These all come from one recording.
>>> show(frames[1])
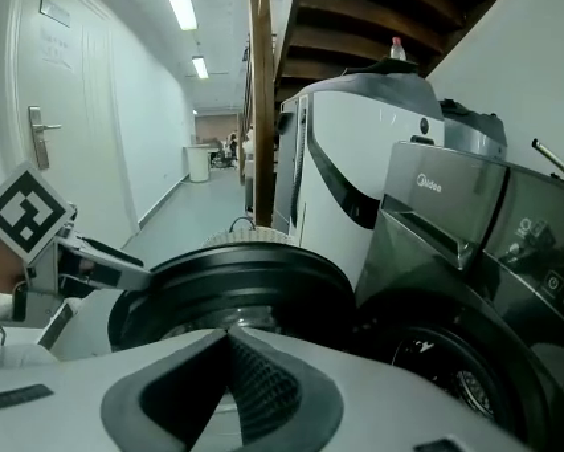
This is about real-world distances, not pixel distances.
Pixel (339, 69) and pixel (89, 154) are 77.7 inches apart.
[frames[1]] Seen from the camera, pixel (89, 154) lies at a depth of 36.6 inches.
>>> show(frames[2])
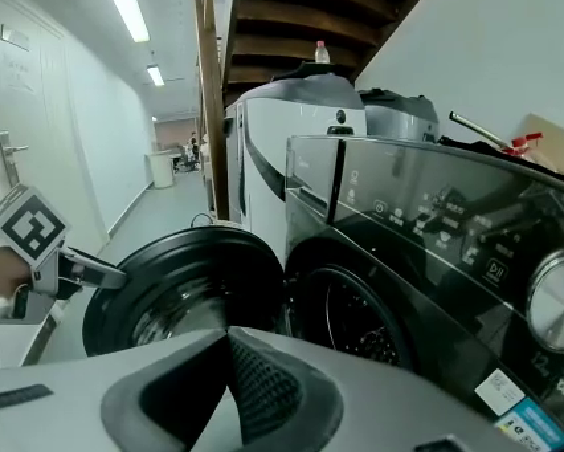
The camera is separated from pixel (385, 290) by 10.0 inches.
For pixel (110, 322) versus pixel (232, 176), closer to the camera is pixel (110, 322).
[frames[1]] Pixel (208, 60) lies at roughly 122.1 inches from the camera.
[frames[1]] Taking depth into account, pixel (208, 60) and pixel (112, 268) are 180.4 inches apart.
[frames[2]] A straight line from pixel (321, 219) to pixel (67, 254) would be 14.8 inches long.
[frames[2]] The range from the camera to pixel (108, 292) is 8.4 inches.
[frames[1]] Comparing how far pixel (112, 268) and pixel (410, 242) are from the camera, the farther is pixel (410, 242).
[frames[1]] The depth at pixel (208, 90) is 154.9 inches.
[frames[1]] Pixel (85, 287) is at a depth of 5.9 inches.
